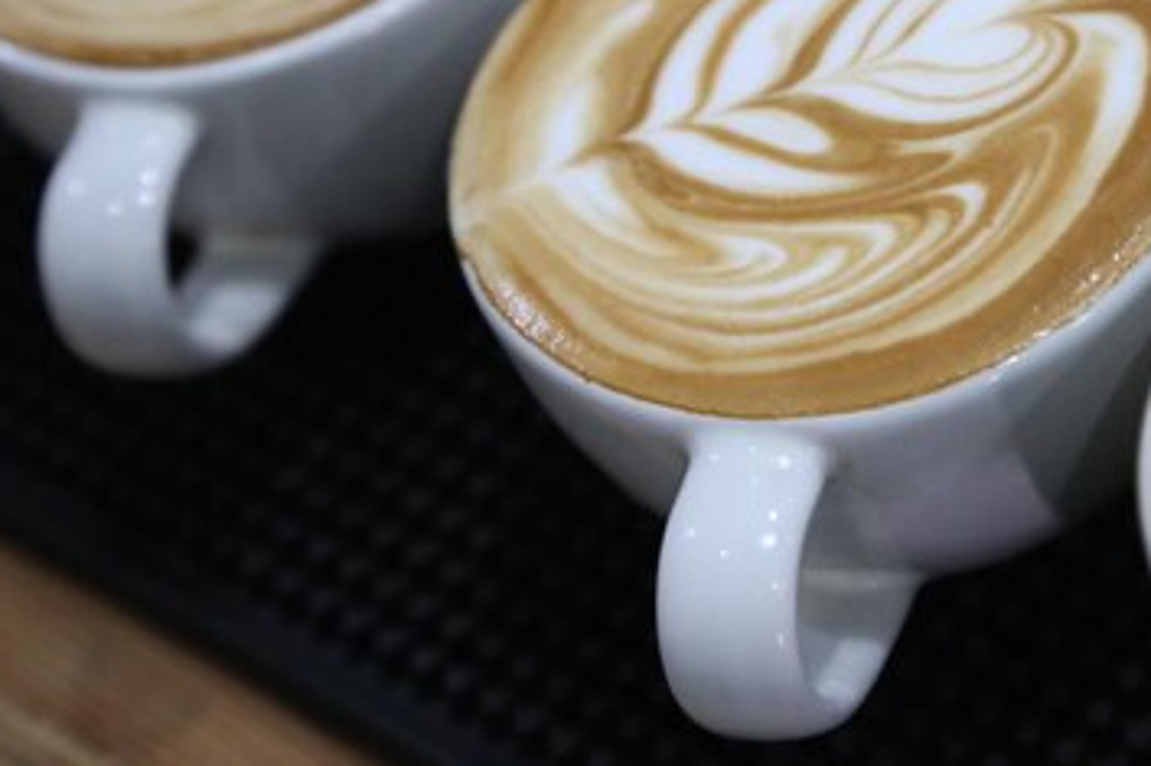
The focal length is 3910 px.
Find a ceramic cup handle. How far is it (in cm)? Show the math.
Position in the image: (767, 594)
Edge pixels: (728, 428), (800, 738)
Apparent size = √((800 - 728)² + (738 - 428)²) = 318 px
Physical size ≈ 3.8 cm
Depth = focal length · physical size / apparent size = 3910 · 3.8 / 318 = 46.7 cm
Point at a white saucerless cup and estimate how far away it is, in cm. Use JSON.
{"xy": [859, 220], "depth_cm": 49.7}
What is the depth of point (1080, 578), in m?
0.520
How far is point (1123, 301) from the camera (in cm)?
47.5
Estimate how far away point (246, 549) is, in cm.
55.2
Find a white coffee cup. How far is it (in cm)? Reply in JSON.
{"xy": [285, 96], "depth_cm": 53.5}
